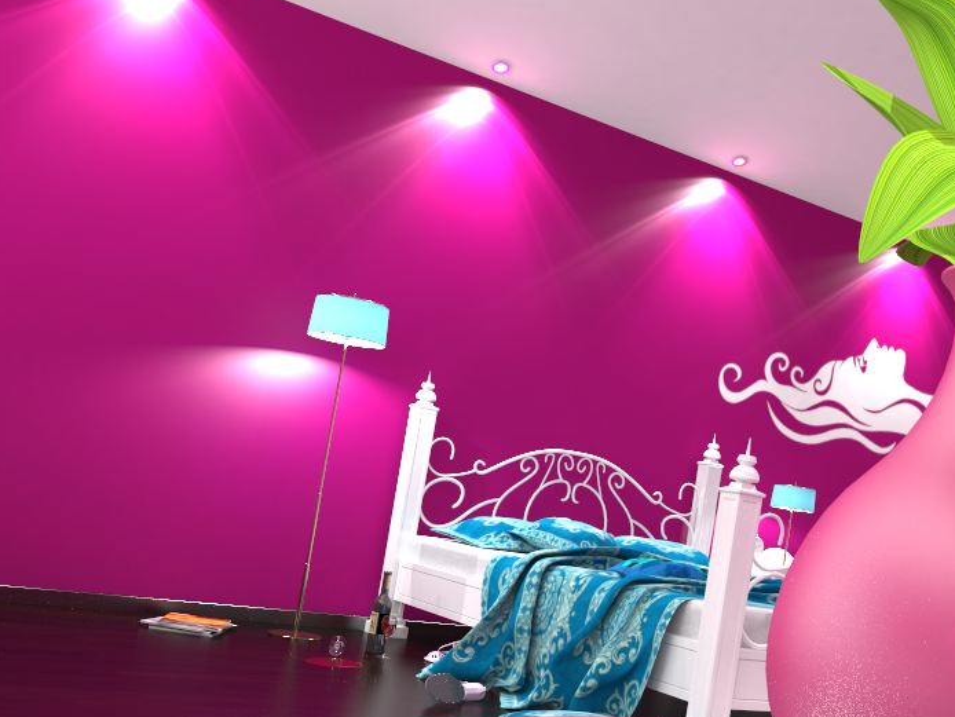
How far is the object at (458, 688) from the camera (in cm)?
382.8
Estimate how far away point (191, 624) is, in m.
4.496
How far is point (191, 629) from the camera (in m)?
4.505
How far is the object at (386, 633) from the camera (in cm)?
452.6
